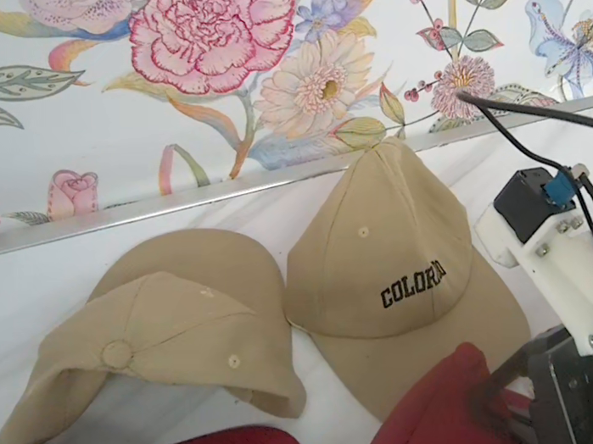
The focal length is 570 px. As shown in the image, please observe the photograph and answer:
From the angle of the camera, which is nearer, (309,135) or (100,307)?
(100,307)

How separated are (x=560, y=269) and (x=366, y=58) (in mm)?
396

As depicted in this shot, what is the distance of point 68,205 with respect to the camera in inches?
25.40

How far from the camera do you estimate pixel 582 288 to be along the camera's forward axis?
26.8 centimetres

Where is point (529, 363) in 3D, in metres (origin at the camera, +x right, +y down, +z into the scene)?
(0.113, 0.064, 0.266)

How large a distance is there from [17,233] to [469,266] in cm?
44.8

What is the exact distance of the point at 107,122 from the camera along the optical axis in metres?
0.59

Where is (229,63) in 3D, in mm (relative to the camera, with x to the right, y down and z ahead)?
(-61, -150, 580)

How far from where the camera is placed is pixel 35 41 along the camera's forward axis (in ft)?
1.74

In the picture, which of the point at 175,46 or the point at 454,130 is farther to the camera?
the point at 454,130

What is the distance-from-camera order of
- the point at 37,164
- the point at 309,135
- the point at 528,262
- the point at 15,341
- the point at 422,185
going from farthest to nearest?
the point at 309,135 → the point at 37,164 → the point at 15,341 → the point at 422,185 → the point at 528,262

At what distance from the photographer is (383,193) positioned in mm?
462

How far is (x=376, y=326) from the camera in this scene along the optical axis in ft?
1.55

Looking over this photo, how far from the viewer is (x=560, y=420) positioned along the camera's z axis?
248mm

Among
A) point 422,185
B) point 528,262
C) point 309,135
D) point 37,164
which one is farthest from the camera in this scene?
point 309,135

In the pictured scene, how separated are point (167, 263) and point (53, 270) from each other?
0.372ft

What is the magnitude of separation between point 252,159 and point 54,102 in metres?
0.20

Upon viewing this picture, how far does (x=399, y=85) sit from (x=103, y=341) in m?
0.41

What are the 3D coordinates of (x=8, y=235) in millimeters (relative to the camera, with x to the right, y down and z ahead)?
(-273, 7, 638)

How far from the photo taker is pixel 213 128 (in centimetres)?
62.3

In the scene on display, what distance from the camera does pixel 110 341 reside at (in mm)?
389

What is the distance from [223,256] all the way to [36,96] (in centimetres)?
21.4
